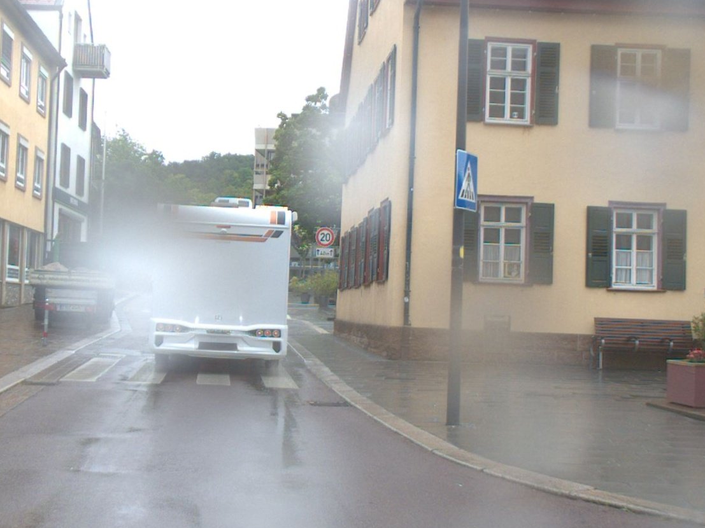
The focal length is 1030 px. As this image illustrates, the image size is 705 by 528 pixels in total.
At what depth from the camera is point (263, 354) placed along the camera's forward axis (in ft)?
53.2

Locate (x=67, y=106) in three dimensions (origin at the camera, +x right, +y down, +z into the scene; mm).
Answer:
(-13164, -6967, 46803)

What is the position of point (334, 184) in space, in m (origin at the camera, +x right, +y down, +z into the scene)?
(-0.66, -2.65, 36.31)

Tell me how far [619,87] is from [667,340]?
23.4 ft

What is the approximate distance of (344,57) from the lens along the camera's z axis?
3123 centimetres

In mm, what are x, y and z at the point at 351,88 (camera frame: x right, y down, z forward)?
(-55, -5131, 31651)

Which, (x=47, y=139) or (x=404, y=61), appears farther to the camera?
(x=47, y=139)

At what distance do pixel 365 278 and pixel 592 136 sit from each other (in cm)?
655

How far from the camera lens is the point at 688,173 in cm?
2128

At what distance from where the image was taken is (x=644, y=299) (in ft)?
68.9

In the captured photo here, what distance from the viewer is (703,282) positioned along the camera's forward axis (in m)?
21.2

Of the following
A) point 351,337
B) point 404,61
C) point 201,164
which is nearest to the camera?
point 201,164

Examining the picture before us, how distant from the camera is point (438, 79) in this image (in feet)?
68.0

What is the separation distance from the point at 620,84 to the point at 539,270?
3955mm

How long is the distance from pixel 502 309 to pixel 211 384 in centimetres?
764

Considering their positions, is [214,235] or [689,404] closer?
[689,404]

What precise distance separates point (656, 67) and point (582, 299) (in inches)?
187

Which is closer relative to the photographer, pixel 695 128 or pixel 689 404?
pixel 689 404

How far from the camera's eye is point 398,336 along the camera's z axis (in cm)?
2044

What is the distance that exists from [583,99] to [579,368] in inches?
202

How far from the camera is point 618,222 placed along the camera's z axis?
69.5ft

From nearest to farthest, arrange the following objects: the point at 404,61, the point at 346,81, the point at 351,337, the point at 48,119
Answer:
the point at 404,61, the point at 351,337, the point at 346,81, the point at 48,119

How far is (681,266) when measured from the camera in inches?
830
